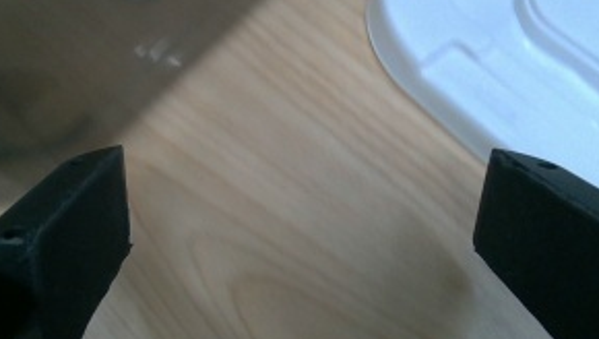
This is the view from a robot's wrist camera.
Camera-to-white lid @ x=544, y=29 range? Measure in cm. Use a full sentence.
The white lid @ x=544, y=29 has a depth from the camera of 13.4 cm.
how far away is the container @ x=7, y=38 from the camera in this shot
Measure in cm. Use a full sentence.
The distance from the camera to the container @ x=7, y=38 is 13.2 cm.
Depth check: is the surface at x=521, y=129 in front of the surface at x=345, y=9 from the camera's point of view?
Yes.
